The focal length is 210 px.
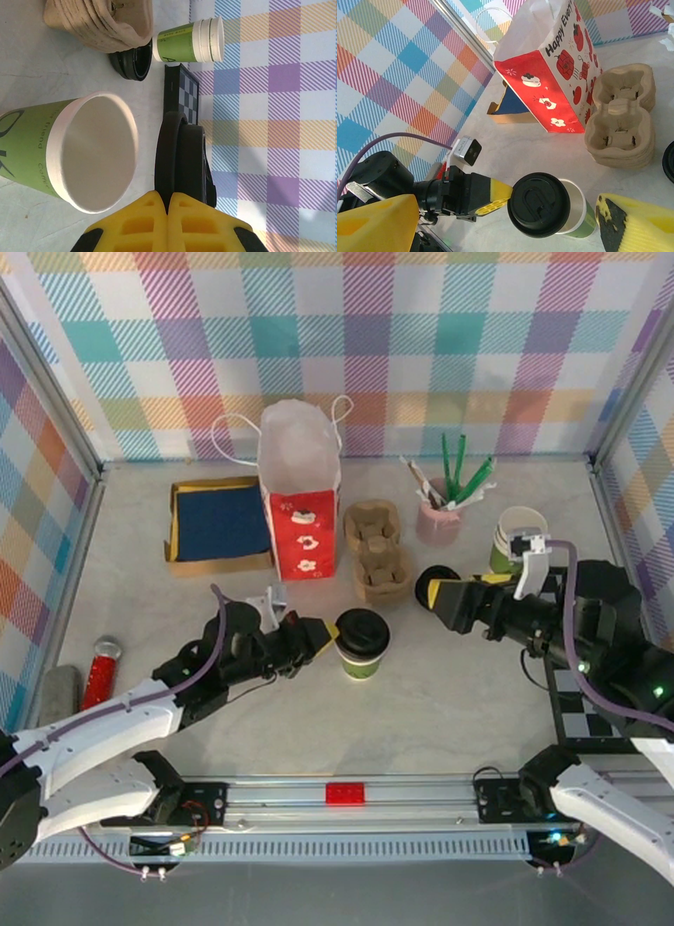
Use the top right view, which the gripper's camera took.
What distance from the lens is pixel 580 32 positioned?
1.379ft

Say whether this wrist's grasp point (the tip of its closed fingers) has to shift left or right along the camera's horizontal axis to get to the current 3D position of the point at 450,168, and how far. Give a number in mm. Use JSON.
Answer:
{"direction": "left", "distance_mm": 79}

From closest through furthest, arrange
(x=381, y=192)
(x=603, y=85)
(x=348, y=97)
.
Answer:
(x=381, y=192) → (x=603, y=85) → (x=348, y=97)

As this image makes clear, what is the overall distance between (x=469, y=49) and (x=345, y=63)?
1.599 ft

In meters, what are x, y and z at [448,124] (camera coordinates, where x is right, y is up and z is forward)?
(-0.236, 0.009, 0.902)

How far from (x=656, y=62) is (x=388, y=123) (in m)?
0.826

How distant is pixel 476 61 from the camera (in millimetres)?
977

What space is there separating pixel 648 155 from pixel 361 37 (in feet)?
2.743

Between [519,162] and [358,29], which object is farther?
[358,29]

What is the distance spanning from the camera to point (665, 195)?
1.131 ft

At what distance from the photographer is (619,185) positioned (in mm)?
394

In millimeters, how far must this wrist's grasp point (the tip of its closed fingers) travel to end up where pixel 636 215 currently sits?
50

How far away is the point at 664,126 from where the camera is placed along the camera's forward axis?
0.404 metres

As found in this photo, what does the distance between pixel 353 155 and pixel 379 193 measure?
496mm

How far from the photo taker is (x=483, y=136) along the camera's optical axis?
0.741 meters

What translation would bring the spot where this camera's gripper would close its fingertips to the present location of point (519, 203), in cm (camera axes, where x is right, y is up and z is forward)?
(2.1, -7.2, 19.4)

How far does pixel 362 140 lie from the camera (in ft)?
2.228

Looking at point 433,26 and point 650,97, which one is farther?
point 433,26

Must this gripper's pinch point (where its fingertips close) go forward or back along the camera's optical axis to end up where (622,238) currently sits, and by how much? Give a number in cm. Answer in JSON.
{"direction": "back", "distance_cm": 2.0}

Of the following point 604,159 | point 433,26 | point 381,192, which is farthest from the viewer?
point 433,26

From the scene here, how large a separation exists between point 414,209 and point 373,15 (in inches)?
32.02

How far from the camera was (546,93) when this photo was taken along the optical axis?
1.389 ft

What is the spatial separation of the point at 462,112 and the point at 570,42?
64.5 centimetres

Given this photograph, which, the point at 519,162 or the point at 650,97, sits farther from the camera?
the point at 519,162

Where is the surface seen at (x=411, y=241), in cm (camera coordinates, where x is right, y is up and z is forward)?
(-4.0, -5.0, 8.9)

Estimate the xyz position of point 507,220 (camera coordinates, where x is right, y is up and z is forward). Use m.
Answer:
(0.010, -0.227, 0.496)

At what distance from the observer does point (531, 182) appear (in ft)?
0.971
